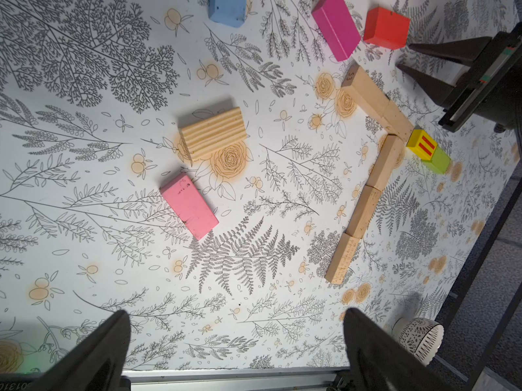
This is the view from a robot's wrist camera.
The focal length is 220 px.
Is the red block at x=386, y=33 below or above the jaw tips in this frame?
above
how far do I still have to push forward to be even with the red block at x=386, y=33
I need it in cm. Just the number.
24.7
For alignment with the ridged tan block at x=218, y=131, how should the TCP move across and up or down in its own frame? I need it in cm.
left: 1.4 / up: 4.5
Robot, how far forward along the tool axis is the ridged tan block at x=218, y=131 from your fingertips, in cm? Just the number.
14.4
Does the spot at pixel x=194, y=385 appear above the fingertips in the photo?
no
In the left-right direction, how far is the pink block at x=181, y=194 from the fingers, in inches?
left: 1.9
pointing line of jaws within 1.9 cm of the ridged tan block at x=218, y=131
no
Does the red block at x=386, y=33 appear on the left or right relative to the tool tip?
right
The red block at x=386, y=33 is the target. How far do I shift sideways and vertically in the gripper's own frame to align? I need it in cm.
right: 17.9 / up: 13.0
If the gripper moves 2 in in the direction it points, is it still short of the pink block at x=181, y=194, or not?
yes
